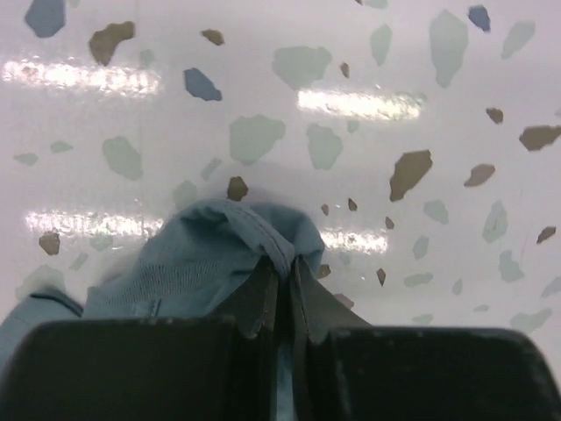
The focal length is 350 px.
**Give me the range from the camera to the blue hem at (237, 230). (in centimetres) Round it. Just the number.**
14

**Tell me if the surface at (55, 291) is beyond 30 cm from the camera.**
no

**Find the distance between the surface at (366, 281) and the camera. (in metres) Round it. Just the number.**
0.16

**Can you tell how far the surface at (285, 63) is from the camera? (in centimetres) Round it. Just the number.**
13

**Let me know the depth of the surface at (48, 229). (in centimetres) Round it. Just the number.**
14

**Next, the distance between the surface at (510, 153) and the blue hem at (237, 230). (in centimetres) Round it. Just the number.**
12

